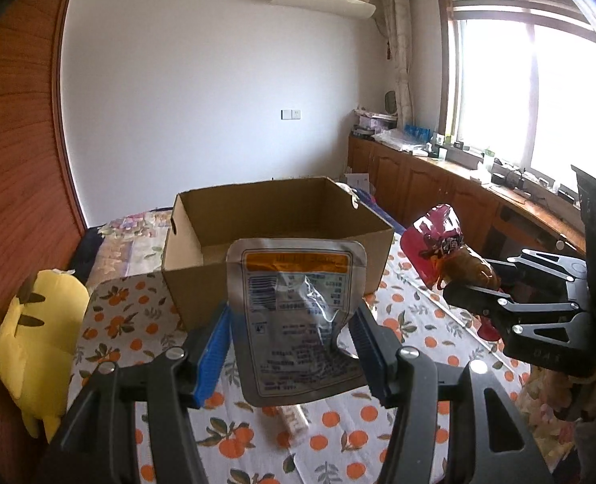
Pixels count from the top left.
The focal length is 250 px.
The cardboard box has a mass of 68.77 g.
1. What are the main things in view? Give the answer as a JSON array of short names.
["cardboard box", "silver pouch", "pink packet", "yellow plush toy", "patterned cloth", "black grippers", "wooden cabinets", "window", "curtain", "wall switch plate"]
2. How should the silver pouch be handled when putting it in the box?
Hold it firmly but gently by its sides, lift it over the rim of the box, and lower it in without puncturing it.
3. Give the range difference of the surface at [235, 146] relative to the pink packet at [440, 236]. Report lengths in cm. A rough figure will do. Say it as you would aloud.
One hundred seventy centimetres.
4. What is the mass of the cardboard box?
68.77 g
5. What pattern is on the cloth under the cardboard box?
The cloth has orange fruits and leaves printed on a pale background.
